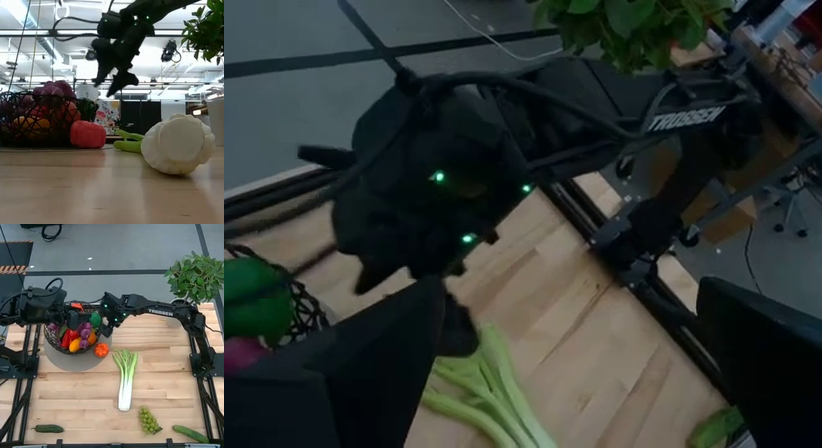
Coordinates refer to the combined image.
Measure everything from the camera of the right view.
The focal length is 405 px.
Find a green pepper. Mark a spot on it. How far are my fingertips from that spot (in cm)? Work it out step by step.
Where the fingertips would meet: pixel (577, 298), depth ≈ 11.0 cm
Green pepper: pixel (229, 296), depth ≈ 32.4 cm
Ahead = object depth - fingertip depth = 32.4 - 11.0 = 21.4 cm
Right of the fingertips ≈ -26.2 cm
Down from the fingertips ≈ 3.7 cm
Distance = √(ahead² + right² + down²) = √(21.4² + (-26.2)² + 3.7²) = 34.0 cm
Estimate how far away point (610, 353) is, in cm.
67.3
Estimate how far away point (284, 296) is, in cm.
35.2
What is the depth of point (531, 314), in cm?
63.0
